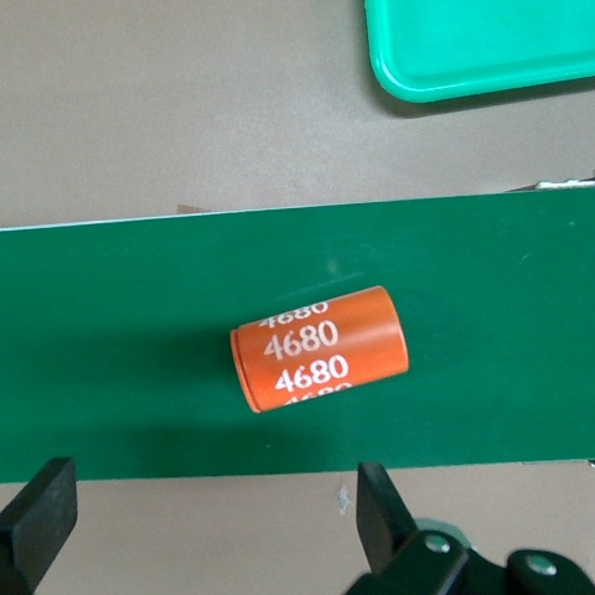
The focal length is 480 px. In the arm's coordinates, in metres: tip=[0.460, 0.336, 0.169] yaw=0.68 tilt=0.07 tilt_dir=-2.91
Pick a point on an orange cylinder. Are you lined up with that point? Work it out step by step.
Orange cylinder: at (321, 347)
Where the gripper would land: (243, 390)
Offset right in the image ≈ 0.040 m
Offset up in the image ≈ 0.033 m
Image right, in the arm's axes = (cos(yaw), sin(yaw)) = (cos(0.68), sin(0.68)) = (0.778, 0.629)
Image up, in the arm's axes = (-sin(yaw), cos(yaw)) = (-0.629, 0.778)
Move = offset right · image right + offset up · image up = 0.040 · (0.778, 0.629) + 0.033 · (-0.629, 0.778) = (0.010, 0.051) m
Goal = tip + move = (0.460, 0.336) + (0.010, 0.051) = (0.470, 0.387) m
Length of the move = √(0.010² + 0.051²) = 0.052 m
Lined up (within 0.02 m)? 0.052 ≥ 0.02, so no
